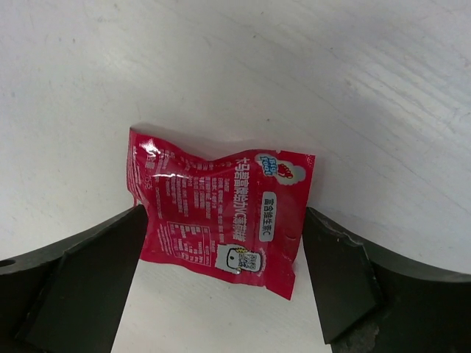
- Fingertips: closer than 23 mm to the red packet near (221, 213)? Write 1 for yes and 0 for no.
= 1
